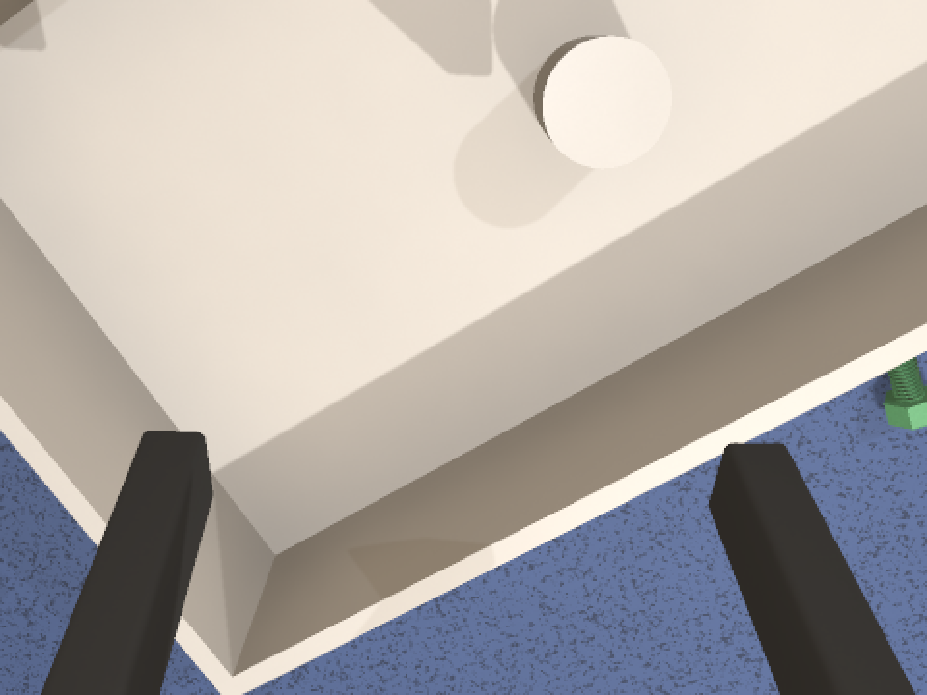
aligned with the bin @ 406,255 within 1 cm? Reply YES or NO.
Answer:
NO
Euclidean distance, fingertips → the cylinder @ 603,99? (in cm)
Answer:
approx. 10.4 cm
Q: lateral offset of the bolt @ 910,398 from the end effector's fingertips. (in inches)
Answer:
5.1 in right
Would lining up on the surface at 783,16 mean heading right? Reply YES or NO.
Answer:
YES
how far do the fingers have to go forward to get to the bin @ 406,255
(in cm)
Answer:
approx. 11.2 cm
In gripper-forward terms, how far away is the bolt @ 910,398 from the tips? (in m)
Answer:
approx. 0.089 m
